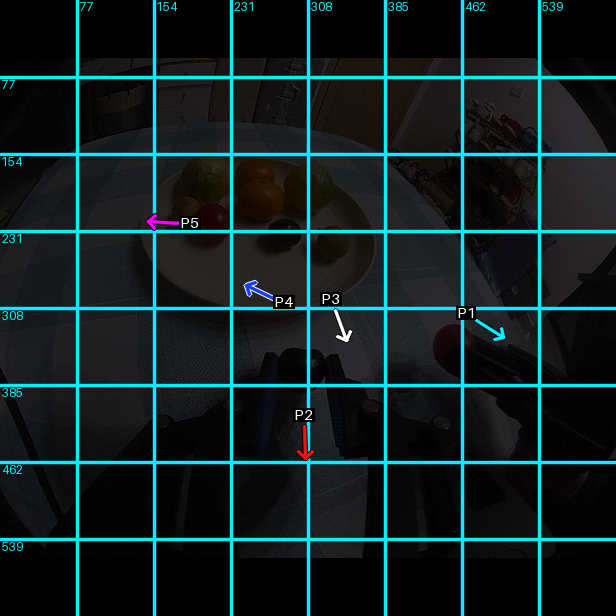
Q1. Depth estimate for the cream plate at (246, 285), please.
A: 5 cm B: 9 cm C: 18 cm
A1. C: 18 cm

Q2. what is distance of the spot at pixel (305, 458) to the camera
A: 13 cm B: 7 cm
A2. A: 13 cm

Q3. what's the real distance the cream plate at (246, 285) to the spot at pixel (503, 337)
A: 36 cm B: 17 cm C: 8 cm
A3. A: 36 cm

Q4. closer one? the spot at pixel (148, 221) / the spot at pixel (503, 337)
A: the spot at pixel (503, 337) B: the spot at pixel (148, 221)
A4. B: the spot at pixel (148, 221)

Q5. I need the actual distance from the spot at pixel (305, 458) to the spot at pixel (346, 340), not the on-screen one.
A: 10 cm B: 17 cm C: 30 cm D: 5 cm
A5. A: 10 cm

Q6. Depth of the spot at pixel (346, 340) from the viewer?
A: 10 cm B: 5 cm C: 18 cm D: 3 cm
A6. C: 18 cm

